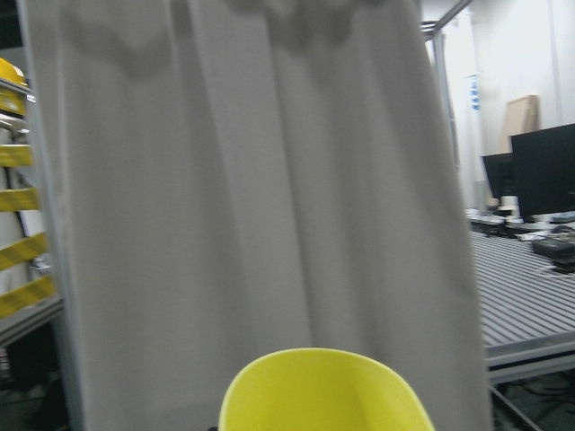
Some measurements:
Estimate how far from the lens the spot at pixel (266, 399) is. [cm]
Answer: 16.6 cm
